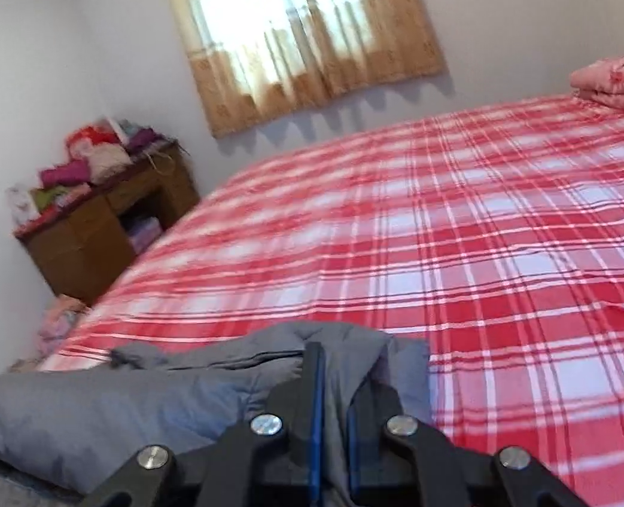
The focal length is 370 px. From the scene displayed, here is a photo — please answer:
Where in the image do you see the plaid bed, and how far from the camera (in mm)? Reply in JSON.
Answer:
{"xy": [549, 273], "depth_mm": 337}

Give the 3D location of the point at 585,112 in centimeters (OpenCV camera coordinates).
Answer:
(75.0, -39.9, 75.6)

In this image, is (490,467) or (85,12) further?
(85,12)

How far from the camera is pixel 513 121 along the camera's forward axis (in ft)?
2.83

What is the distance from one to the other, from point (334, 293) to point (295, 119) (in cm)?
192.5

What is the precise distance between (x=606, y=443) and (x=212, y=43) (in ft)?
7.97

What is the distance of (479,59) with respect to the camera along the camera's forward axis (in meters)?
1.69

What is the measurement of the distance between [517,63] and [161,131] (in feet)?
7.69

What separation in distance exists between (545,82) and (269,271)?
2000 mm

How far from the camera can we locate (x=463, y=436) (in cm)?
22.8

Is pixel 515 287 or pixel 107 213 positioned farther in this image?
pixel 107 213

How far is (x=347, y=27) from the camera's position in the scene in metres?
1.75

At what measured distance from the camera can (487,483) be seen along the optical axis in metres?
0.06

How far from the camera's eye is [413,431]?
7.4cm

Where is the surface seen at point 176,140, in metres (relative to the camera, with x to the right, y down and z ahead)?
(-0.947, -0.788, 2.368)

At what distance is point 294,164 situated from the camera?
3.912ft

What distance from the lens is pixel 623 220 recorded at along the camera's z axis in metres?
0.35

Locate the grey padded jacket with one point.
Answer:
(102,417)

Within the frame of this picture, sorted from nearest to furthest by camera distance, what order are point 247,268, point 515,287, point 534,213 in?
point 515,287
point 534,213
point 247,268
